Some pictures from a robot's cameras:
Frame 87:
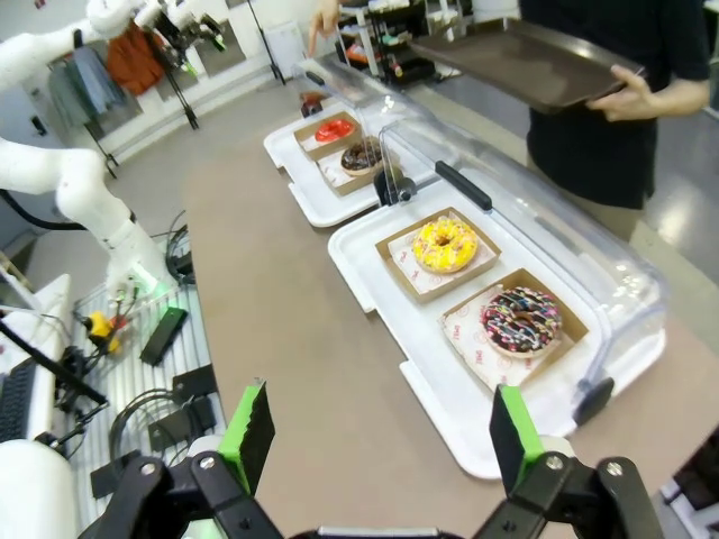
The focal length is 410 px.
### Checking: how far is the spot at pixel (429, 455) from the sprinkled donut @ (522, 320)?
~189 millimeters

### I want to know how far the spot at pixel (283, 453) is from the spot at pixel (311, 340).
~165 millimeters

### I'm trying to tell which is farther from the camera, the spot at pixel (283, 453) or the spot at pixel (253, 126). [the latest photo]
The spot at pixel (253, 126)

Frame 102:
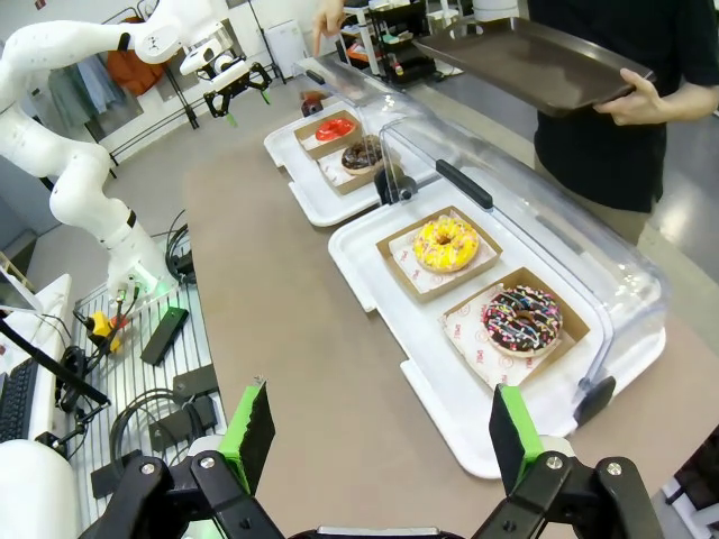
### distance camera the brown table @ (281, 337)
~588 millimeters

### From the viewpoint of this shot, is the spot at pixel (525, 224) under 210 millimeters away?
No

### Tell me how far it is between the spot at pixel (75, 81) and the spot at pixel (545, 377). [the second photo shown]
~4291 millimeters

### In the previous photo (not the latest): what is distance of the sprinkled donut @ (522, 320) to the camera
~452 millimeters

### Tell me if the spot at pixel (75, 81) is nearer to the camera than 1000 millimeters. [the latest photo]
No

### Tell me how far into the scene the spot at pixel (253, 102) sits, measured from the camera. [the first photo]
~3513 millimeters

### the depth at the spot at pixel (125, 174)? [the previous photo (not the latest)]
~3365 millimeters

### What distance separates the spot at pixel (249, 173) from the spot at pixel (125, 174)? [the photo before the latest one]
~3222 millimeters

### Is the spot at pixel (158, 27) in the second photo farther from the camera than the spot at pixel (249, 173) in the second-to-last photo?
No

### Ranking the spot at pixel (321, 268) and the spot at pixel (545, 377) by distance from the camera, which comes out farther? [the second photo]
The spot at pixel (321, 268)

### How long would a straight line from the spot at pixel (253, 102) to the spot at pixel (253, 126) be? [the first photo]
~611 millimeters

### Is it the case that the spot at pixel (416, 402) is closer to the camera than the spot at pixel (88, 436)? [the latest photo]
Yes

